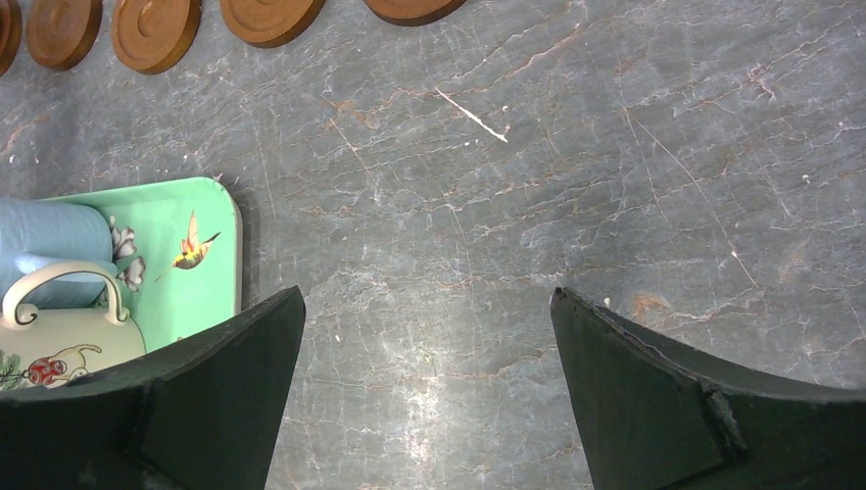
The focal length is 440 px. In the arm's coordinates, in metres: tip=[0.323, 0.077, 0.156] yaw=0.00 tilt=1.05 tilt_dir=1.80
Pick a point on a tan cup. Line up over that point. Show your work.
Tan cup: pixel (61, 344)
Spot straight below the gripper: (509, 297)
Offset right in the image ≈ -0.330 m
Offset up in the image ≈ -0.037 m
Image right, in the arm's axes = (cos(yaw), sin(yaw)) = (cos(0.00), sin(0.00)) = (1.000, 0.000)
Image up, in the arm's axes = (-sin(yaw), cos(yaw)) = (0.000, 1.000)
Move = offset right · image right + offset up · image up = -0.330 · (1.000, 0.000) + (-0.037) · (0.000, 1.000) = (-0.330, -0.037) m
Goal = tip + move = (0.323, 0.077) + (-0.330, -0.037) = (-0.007, 0.040) m
Distance to move = √((-0.330)² + (-0.037)²) = 0.332 m
Lined up before moving (within 0.02 m)? 0.332 ≥ 0.02, so no
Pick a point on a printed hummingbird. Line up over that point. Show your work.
Printed hummingbird: pixel (193, 250)
Spot straight below the gripper: (509, 297)
Offset right in the image ≈ -0.275 m
Offset up in the image ≈ 0.040 m
Image right, in the arm's axes = (cos(yaw), sin(yaw)) = (cos(0.00), sin(0.00)) = (1.000, 0.000)
Image up, in the arm's axes = (-sin(yaw), cos(yaw)) = (0.000, 1.000)
Move = offset right · image right + offset up · image up = -0.275 · (1.000, 0.000) + 0.040 · (0.000, 1.000) = (-0.275, 0.040) m
Goal = tip + move = (0.323, 0.077) + (-0.275, 0.040) = (0.048, 0.117) m
Distance to move = √((-0.275)² + 0.040²) = 0.278 m
Lined up before moving (within 0.02 m)? 0.278 ≥ 0.02, so no
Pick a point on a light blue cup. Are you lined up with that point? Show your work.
Light blue cup: pixel (52, 232)
Spot straight below the gripper: (509, 297)
Offset right in the image ≈ -0.377 m
Offset up in the image ≈ 0.053 m
Image right, in the arm's axes = (cos(yaw), sin(yaw)) = (cos(0.00), sin(0.00)) = (1.000, 0.000)
Image up, in the arm's axes = (-sin(yaw), cos(yaw)) = (0.000, 1.000)
Move = offset right · image right + offset up · image up = -0.377 · (1.000, 0.000) + 0.053 · (0.000, 1.000) = (-0.377, 0.053) m
Goal = tip + move = (0.323, 0.077) + (-0.377, 0.053) = (-0.054, 0.130) m
Distance to move = √((-0.377)² + 0.053²) = 0.381 m
Lined up (within 0.02 m)? 0.381 ≥ 0.02, so no
